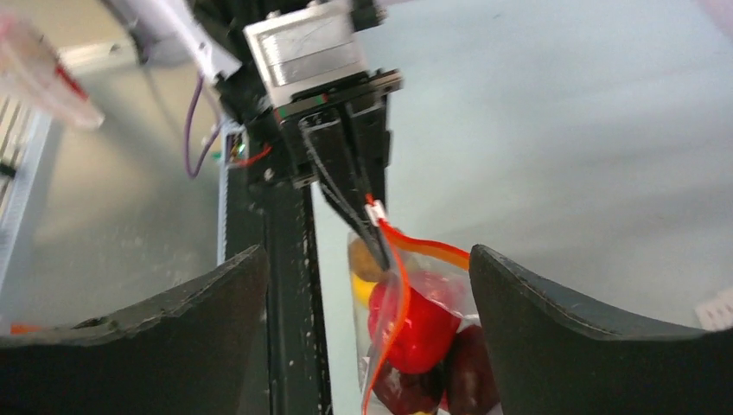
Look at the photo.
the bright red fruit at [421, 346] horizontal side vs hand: Right.
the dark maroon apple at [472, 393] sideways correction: 79 mm to the right.
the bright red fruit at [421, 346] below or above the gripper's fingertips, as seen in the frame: Below.
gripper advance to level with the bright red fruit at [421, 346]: 10 mm.
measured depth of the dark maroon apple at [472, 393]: 282 mm.
